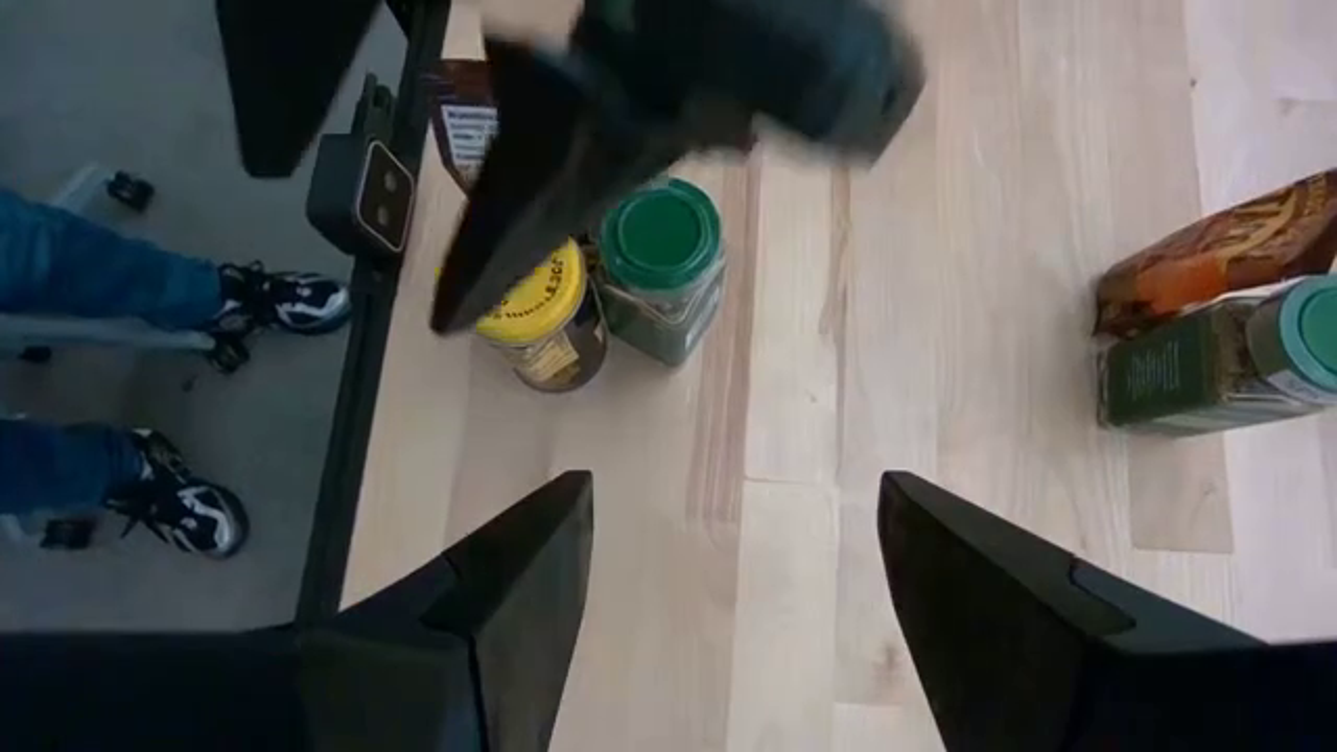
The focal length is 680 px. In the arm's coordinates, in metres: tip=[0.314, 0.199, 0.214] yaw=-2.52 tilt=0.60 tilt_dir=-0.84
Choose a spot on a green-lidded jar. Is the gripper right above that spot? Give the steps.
Green-lidded jar: pixel (663, 266)
Spot straight below the gripper: (728, 526)
Offset right in the picture ~ -0.022 m
Offset up in the picture ~ 0.087 m
Picture right, in the arm's axes = (cos(yaw), sin(yaw)) = (cos(-2.52), sin(-2.52)) = (-0.813, -0.582)
Picture up, in the arm's axes = (-sin(yaw), cos(yaw)) = (0.582, -0.813)
Move = offset right * picture right + offset up * picture up = -0.022 * (-0.813, -0.582) + 0.087 * (0.582, -0.813) = (0.069, -0.058) m
Target = tip + move = (0.314, 0.199) + (0.069, -0.058) = (0.383, 0.141) m
Length of the move = sqrt(0.069**2 + (-0.058)**2) = 0.090 m
Lined up (within 0.02 m)? 0.090 >= 0.02, so no
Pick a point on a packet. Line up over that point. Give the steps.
Packet: pixel (1233, 247)
Spot straight below the gripper: (728, 526)
Offset right in the picture ~ 0.203 m
Offset up in the picture ~ 0.107 m
Picture right, in the arm's axes = (cos(yaw), sin(yaw)) = (cos(-2.52), sin(-2.52)) = (-0.813, -0.582)
Picture up, in the arm's axes = (-sin(yaw), cos(yaw)) = (0.582, -0.813)
Move = offset right * picture right + offset up * picture up = 0.203 * (-0.813, -0.582) + 0.107 * (0.582, -0.813) = (-0.103, -0.205) m
Target = tip + move = (0.314, 0.199) + (-0.103, -0.205) = (0.211, -0.006) m
Length of the move = sqrt((-0.103)**2 + (-0.205)**2) = 0.229 m
Lined up to begin with (within 0.02 m)? 0.229 >= 0.02, so no
